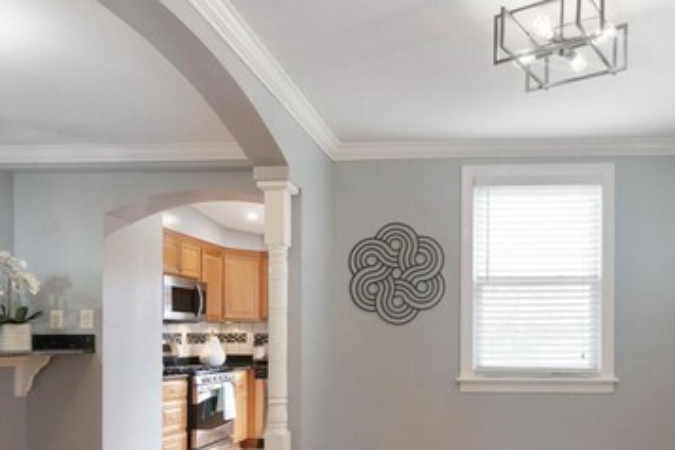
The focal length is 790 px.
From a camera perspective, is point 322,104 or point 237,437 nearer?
point 322,104

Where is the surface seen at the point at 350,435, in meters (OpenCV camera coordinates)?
(0.09, 1.43, 5.31)

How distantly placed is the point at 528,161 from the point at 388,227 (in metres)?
1.06

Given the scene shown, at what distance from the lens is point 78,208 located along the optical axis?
5.57 meters

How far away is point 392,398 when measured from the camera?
5.31 meters

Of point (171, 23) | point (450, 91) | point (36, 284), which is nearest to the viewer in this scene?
point (171, 23)

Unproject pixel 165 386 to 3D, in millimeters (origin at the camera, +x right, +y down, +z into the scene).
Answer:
(-1408, 1327, 6492)

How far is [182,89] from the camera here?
4154 mm

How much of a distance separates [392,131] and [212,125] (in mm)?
1127

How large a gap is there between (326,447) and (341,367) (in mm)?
538

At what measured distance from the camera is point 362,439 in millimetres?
5305

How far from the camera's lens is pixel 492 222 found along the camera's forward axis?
5.42m

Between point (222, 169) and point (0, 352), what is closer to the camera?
point (0, 352)

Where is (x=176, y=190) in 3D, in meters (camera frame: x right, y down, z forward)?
(-1.11, -0.24, 5.51)

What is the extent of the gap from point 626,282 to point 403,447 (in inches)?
72.8

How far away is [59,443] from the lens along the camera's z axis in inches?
214

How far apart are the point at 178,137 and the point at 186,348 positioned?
11.4 feet

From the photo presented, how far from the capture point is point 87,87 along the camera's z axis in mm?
4151

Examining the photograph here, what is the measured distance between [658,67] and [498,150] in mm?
1643

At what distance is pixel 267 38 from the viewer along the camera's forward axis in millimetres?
3482

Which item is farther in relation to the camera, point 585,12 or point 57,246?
point 57,246

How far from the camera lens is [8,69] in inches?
152

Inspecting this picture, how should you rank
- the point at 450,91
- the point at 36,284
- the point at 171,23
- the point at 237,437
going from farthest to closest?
the point at 237,437 > the point at 36,284 > the point at 450,91 > the point at 171,23
